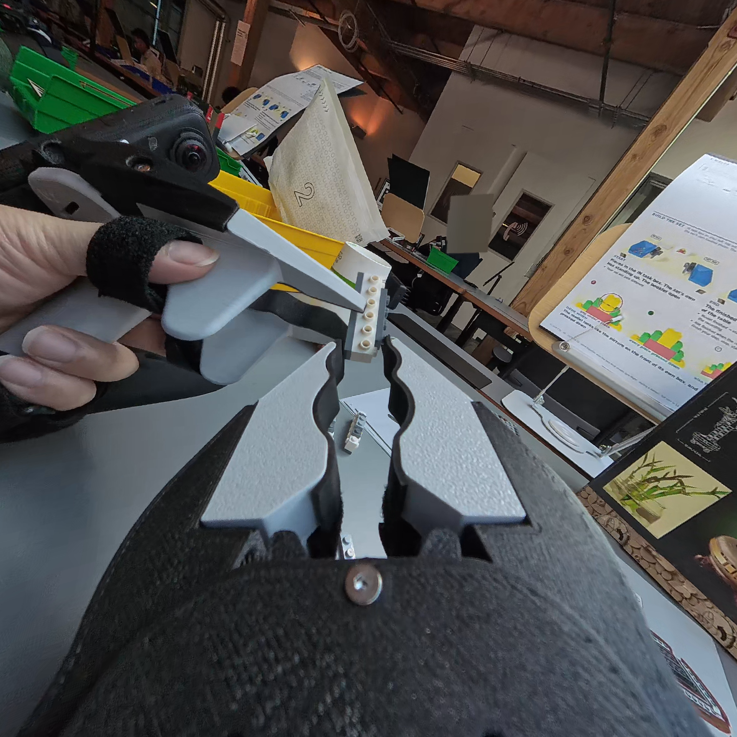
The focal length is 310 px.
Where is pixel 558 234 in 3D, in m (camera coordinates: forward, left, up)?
(4.050, -2.486, 1.757)

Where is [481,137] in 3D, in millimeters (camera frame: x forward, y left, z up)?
(4381, -1607, 3271)

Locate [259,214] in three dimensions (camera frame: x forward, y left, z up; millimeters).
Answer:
(585, 206, 292)

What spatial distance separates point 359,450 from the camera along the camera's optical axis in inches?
10.85

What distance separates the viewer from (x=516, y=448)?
8.0 centimetres

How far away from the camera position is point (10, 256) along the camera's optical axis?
10.7 centimetres

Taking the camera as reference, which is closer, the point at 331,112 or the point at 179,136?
the point at 179,136

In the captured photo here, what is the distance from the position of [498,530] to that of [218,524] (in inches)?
2.23

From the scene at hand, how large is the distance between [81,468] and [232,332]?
10.7cm

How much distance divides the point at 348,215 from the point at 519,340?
1803 mm

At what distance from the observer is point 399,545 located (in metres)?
0.21

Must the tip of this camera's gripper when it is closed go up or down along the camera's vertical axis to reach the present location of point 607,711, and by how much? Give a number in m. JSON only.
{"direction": "down", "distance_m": 0.056}

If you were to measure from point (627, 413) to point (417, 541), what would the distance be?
1327 mm

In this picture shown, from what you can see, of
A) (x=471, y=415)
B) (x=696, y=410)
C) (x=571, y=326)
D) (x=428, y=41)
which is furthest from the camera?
(x=428, y=41)

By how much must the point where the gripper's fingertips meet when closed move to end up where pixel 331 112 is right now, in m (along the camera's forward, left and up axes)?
(0.331, 0.056, 0.387)

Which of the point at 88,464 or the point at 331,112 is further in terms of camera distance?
the point at 331,112

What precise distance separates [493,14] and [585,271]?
5182mm

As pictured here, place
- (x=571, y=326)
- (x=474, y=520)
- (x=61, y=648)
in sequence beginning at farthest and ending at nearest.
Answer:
(x=571, y=326) → (x=61, y=648) → (x=474, y=520)

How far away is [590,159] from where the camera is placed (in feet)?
12.30

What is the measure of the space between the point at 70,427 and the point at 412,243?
7.670ft

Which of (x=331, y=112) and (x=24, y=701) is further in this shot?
(x=331, y=112)

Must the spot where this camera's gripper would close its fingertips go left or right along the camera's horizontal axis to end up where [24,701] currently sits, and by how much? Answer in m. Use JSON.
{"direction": "left", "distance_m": 0.111}

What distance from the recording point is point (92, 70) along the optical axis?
4.288 ft

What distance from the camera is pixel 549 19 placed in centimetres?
334.4

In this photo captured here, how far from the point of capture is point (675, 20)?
2747mm

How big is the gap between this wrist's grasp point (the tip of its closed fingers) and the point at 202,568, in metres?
0.11

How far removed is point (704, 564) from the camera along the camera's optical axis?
0.31 meters
